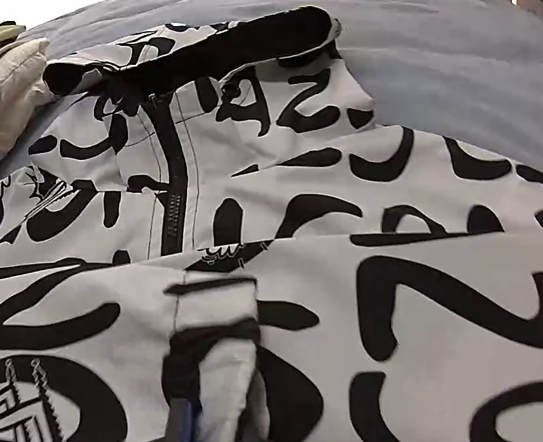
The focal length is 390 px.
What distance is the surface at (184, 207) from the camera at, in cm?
approx. 22.3 centimeters

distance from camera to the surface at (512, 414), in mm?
approx. 118 millimeters

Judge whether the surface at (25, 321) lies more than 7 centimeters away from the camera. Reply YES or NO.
YES

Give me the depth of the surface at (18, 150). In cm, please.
approx. 32.6 centimeters

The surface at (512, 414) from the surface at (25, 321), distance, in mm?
approx. 217 millimeters

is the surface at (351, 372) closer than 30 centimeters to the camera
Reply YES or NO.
YES

